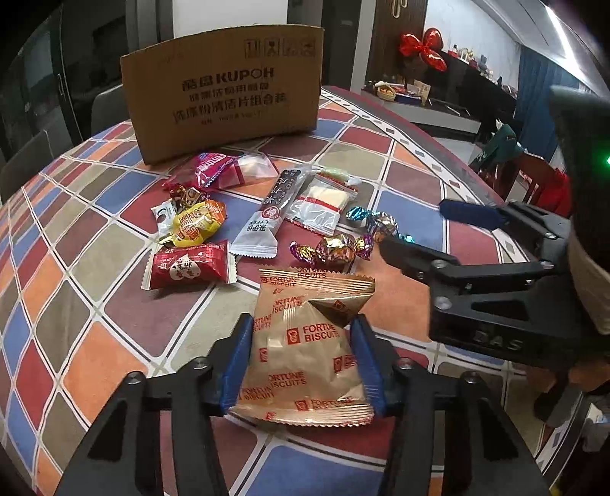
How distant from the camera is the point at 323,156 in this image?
0.250 m

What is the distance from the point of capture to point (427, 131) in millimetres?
2097

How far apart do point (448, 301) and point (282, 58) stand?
27.5 cm

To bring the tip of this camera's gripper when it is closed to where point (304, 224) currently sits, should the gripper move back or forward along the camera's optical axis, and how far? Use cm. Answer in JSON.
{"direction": "forward", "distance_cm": 5.0}

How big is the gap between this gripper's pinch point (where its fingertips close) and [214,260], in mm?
65

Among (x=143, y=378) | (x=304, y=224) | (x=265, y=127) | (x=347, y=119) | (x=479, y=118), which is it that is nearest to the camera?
(x=143, y=378)

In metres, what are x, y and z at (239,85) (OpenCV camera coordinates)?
(-0.068, -0.191, 0.199)

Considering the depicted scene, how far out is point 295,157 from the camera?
24.5 centimetres

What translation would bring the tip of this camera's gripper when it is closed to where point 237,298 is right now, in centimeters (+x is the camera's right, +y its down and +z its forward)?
(-4.0, -1.0, 1.1)

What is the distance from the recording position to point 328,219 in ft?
0.585

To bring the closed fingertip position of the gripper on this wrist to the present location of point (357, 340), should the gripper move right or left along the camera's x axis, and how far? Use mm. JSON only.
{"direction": "right", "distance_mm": 25}

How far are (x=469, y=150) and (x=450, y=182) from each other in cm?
304.6

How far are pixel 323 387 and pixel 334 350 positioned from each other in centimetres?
1.7

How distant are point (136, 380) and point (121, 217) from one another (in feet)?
0.624

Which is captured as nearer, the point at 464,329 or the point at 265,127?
the point at 464,329

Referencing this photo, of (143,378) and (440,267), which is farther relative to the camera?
(440,267)

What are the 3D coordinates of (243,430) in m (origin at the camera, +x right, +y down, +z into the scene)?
(-0.031, 0.089, 0.096)

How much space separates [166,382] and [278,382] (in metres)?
0.048

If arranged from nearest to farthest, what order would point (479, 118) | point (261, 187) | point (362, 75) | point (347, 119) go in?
point (261, 187), point (347, 119), point (362, 75), point (479, 118)

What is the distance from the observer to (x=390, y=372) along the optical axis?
0.240 feet

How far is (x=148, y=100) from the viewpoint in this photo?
16.4 centimetres

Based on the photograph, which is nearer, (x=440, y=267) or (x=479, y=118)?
(x=440, y=267)

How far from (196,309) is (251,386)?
2.52 inches

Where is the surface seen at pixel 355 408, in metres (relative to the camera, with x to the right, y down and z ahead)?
(0.022, 0.063, 0.083)

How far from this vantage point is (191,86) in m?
0.177

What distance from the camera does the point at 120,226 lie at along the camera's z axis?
174 millimetres

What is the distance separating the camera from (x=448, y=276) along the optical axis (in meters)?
0.088
